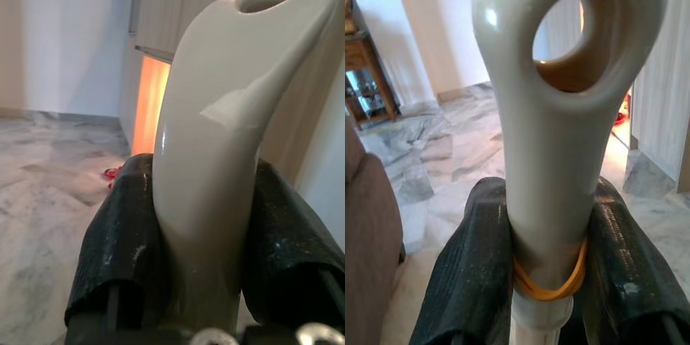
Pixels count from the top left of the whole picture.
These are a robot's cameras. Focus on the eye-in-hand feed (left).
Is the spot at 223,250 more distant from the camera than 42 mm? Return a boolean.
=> True
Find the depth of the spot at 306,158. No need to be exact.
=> 1045 mm.
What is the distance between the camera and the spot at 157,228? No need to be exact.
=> 64 mm.
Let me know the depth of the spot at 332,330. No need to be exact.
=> 71 mm.
